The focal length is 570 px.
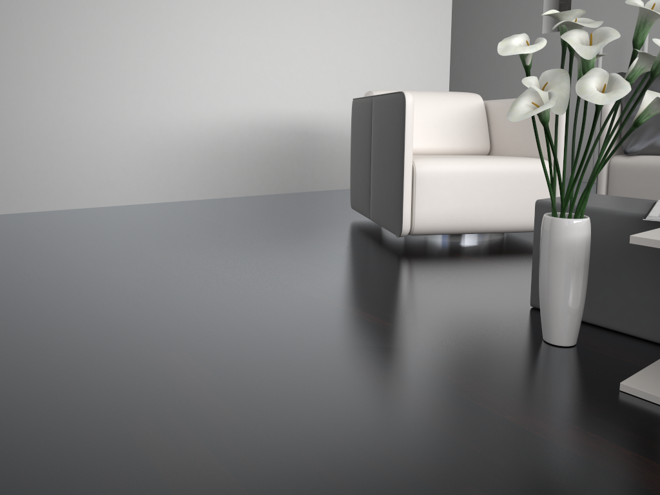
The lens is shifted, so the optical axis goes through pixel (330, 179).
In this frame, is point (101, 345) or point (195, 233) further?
point (195, 233)

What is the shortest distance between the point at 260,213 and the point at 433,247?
119cm

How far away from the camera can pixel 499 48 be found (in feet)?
3.96

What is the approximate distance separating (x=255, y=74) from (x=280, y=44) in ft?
1.01

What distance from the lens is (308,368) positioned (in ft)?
3.99

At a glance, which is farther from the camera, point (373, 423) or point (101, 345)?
point (101, 345)

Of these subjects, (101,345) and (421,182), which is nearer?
(101,345)

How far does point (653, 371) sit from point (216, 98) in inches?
124

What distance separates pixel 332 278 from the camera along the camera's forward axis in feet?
6.33

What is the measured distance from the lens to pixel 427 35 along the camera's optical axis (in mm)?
4938

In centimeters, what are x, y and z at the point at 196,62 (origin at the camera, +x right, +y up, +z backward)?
(-87, 77, -371)

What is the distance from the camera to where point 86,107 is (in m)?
3.33

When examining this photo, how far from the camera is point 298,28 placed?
4.15 m

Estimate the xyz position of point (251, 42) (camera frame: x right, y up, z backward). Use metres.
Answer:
(-0.54, 0.95, -3.93)

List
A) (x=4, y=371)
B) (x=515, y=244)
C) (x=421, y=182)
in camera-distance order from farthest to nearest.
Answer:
(x=515, y=244) > (x=421, y=182) > (x=4, y=371)

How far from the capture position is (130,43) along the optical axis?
3.45m

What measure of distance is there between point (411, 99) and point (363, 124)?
59 centimetres

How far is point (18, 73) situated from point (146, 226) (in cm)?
117

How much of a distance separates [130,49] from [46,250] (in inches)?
62.6

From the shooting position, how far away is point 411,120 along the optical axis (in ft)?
7.60

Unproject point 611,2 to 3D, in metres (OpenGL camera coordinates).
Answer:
(2.65, 1.66, -5.34)

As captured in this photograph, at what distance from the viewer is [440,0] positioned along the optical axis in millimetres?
4997

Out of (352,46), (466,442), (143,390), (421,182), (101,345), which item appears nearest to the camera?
(466,442)
